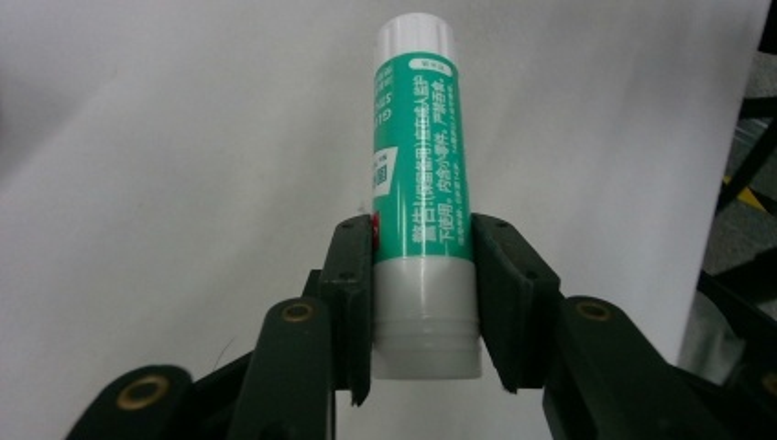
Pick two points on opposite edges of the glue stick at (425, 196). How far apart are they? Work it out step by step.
Real size ~ 1.9 cm
Opposite edges: (374, 196), (466, 196)
Apparent size = 466 - 374 = 92 px
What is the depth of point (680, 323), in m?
0.168
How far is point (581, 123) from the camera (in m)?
0.194
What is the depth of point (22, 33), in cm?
16.9
